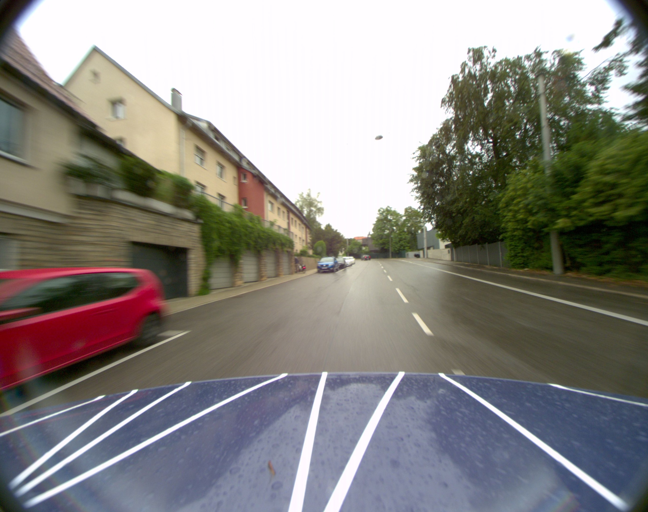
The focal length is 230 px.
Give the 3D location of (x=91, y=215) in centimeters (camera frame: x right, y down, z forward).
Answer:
(-654, -119, 637)

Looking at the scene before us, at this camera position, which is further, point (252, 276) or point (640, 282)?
point (252, 276)

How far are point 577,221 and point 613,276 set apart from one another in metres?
2.31

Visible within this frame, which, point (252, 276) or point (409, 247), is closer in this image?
point (252, 276)

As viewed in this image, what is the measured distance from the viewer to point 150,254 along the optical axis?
321 inches

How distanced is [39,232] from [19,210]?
2.44 ft

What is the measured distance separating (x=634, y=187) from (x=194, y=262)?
1509 cm

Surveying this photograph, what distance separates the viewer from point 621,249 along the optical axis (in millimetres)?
8355

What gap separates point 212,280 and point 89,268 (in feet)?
16.4

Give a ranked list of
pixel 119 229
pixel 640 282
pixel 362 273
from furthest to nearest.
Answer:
pixel 362 273
pixel 640 282
pixel 119 229

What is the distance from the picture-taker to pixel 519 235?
1189 cm

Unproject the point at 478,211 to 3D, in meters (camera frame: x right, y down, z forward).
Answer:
(11.12, -3.45, 16.55)

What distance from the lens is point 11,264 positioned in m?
5.04

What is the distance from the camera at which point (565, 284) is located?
355 inches

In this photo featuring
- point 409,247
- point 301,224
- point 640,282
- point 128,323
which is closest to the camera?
point 128,323

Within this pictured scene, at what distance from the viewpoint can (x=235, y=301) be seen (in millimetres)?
9123

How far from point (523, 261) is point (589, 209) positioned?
19.0 feet

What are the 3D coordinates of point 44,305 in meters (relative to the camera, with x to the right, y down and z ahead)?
(-4.66, 0.77, 3.78)

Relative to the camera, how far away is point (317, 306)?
7672mm

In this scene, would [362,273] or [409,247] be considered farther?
[409,247]

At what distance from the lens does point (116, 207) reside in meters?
6.76

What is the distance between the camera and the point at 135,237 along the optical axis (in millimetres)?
7245

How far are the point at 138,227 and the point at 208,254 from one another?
9.74 feet
